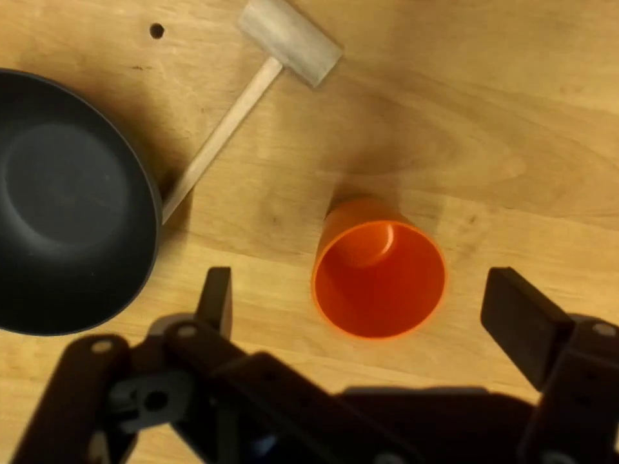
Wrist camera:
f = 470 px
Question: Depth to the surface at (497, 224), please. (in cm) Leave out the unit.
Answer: 35.3

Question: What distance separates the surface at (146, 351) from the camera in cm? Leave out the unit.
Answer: 11.1

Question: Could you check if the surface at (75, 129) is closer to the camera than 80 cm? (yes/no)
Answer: Yes

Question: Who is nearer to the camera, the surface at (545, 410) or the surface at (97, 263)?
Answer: surface at (545, 410)

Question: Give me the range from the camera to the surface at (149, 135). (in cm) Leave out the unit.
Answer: 32.4

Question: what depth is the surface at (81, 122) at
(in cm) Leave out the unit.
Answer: 31.4

